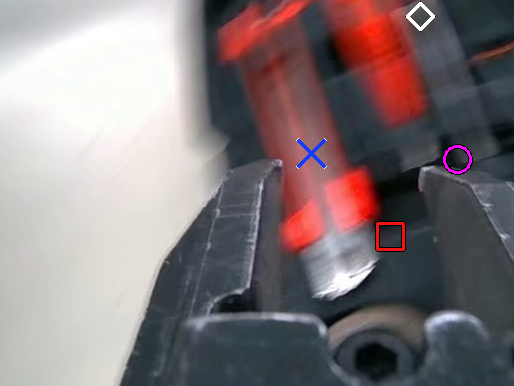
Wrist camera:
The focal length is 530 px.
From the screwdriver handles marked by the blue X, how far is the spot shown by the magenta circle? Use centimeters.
5.4
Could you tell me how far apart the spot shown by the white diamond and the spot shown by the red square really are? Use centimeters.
9.7
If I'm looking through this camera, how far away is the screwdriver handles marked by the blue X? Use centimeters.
20.2
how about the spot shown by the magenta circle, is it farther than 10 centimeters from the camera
Yes.
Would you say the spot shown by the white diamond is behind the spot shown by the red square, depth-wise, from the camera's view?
Yes.
